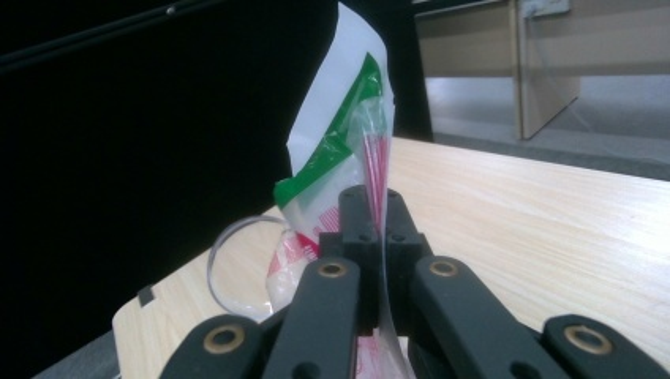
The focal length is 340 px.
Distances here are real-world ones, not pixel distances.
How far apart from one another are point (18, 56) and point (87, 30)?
0.18 meters

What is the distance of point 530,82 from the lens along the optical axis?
1.52 metres

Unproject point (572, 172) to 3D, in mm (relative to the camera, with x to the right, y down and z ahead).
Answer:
(318, -22, 455)

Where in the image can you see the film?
(332, 158)

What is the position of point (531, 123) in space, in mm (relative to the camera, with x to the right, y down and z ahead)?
(936, -310, 1620)

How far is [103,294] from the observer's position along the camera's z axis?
1195 mm

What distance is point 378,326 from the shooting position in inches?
3.14

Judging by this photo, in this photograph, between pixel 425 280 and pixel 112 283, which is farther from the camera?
pixel 112 283

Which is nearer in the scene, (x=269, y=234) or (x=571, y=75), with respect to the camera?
(x=269, y=234)

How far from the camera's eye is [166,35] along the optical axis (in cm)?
107.0

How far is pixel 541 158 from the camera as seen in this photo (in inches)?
57.48

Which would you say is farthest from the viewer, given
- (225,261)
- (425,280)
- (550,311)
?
(225,261)

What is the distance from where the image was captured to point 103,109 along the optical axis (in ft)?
3.40

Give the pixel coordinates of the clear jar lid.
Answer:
(239, 269)

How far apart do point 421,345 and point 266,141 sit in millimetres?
1306

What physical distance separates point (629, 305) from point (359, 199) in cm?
32.4

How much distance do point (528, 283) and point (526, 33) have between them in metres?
1.44

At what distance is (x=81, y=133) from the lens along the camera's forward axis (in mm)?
1024

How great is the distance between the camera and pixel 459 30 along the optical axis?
162.5 centimetres
